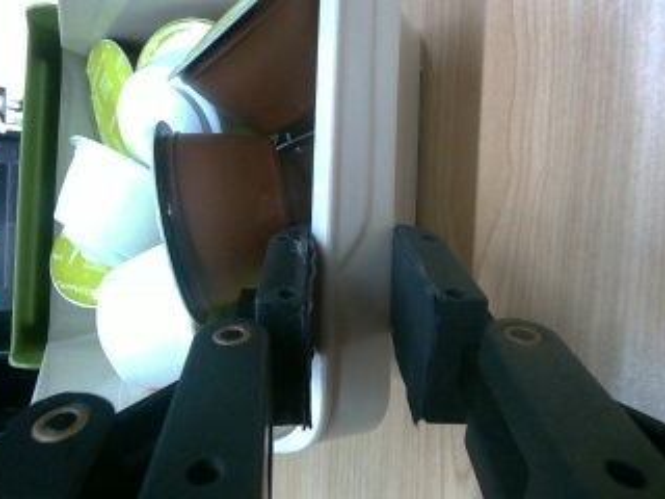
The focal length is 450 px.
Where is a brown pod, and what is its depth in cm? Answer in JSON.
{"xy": [219, 173], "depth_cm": 9.0}
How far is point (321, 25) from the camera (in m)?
0.082
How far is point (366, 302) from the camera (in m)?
0.088
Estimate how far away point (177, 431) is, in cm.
5.4
